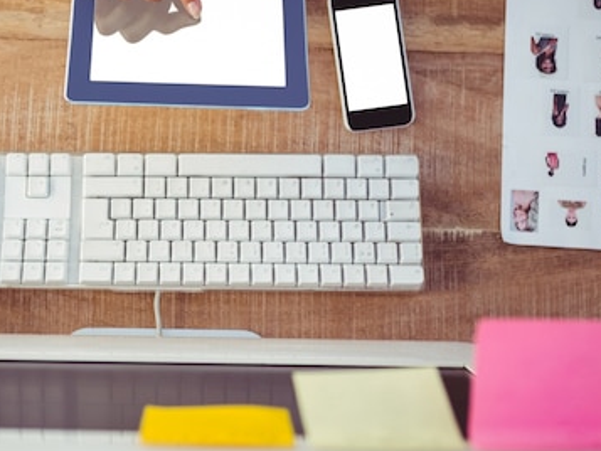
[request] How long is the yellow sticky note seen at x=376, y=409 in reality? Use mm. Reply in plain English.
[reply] The true length of the yellow sticky note seen at x=376, y=409, not its pixel size, is 82 mm.
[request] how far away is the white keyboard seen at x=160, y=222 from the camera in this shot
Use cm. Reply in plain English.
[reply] The white keyboard seen at x=160, y=222 lies at roughly 85.6 cm from the camera.
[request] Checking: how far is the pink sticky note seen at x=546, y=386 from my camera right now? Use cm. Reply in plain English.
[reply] The pink sticky note seen at x=546, y=386 sits 55.2 cm from the camera.
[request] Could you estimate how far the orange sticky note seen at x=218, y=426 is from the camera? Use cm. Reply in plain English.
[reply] Seen from the camera, the orange sticky note seen at x=218, y=426 lies at a depth of 59.0 cm.
